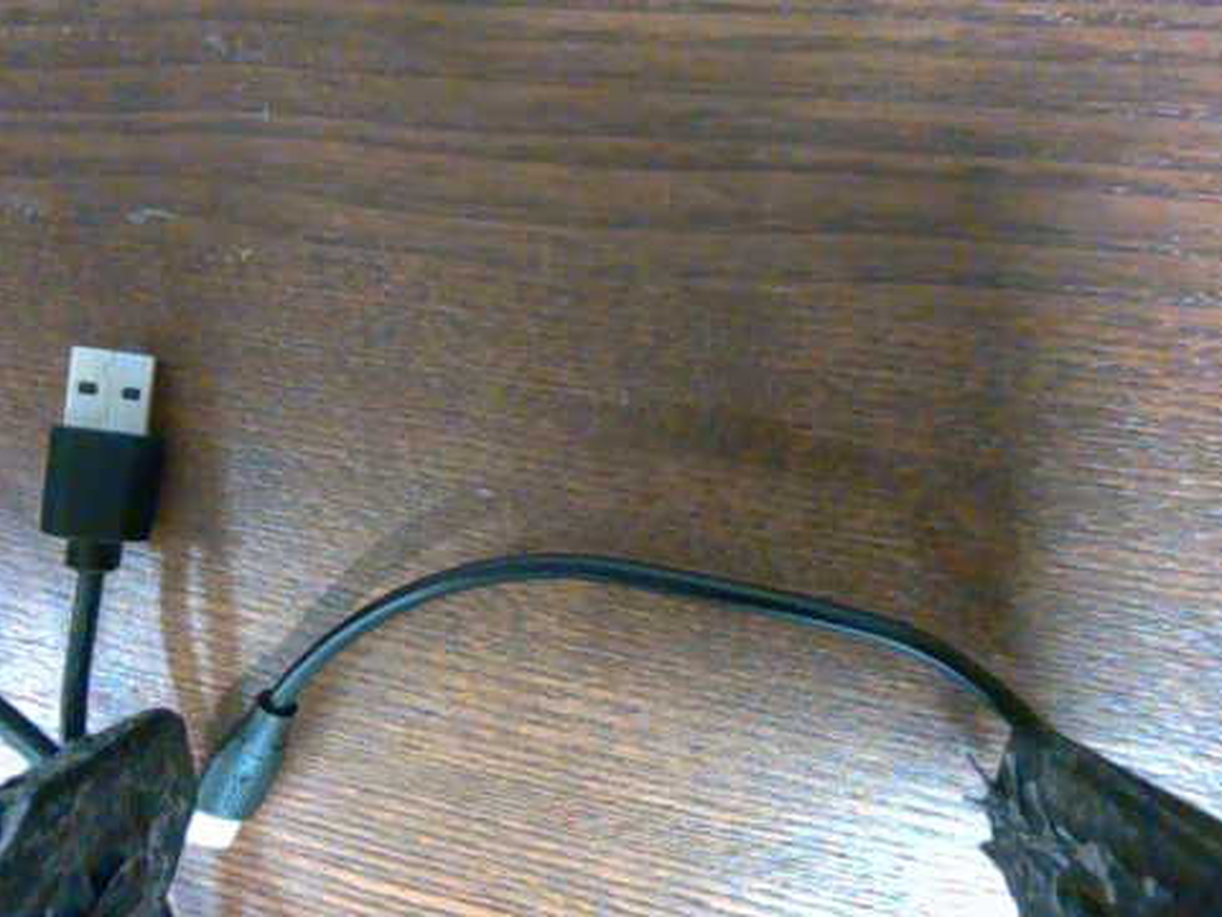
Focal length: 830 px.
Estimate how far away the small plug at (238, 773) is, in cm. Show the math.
Physical size ≈ 1.0 cm
Endpoints: (211, 759), (270, 789)
Apparent size = √((270 − 211)² + (789 − 759)²) = 66 px
Distance = focal length × physical size ÷ apparent size = 830 × 1.0 ÷ 66 = 12.6 cm
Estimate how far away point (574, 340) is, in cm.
11.7
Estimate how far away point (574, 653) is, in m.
0.120
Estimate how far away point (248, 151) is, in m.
0.127
